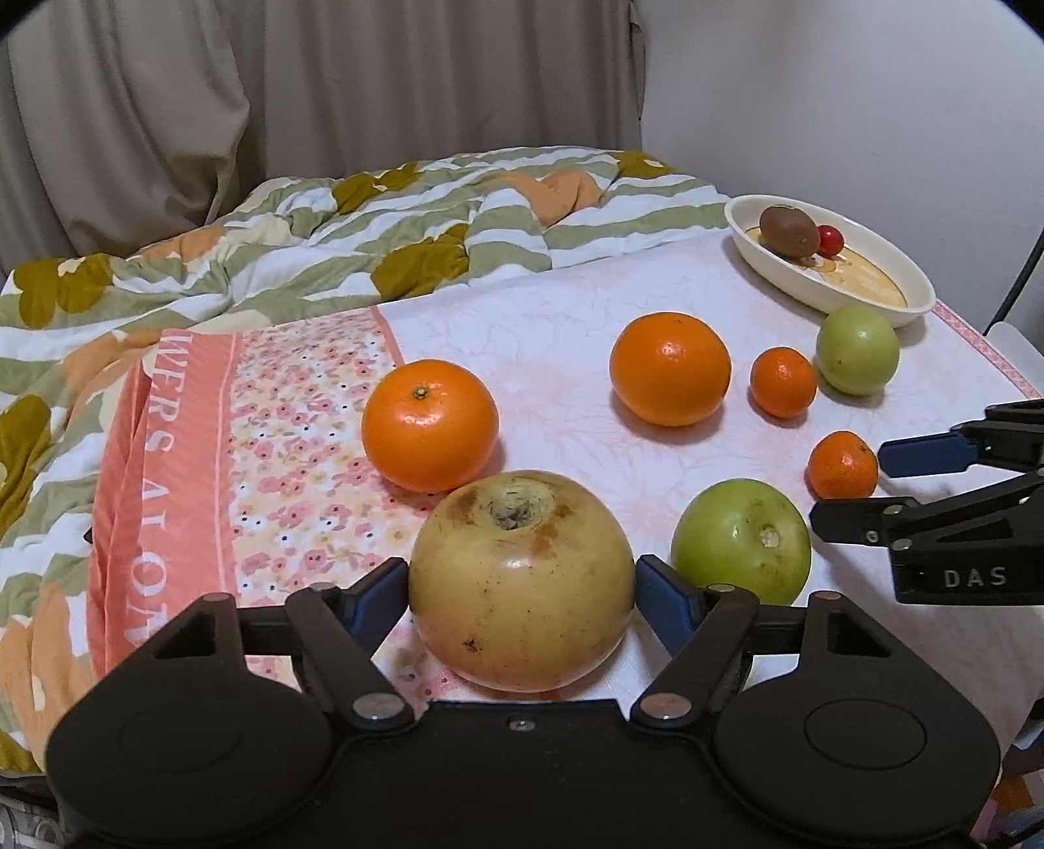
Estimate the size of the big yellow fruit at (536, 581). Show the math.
Real size ≈ 6.3 cm
Edge pixels: (408, 581), (633, 581)
Size in pixels = 633 − 408 = 225 px
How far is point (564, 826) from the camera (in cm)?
4.1
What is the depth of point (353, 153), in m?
1.11
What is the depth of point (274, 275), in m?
0.69
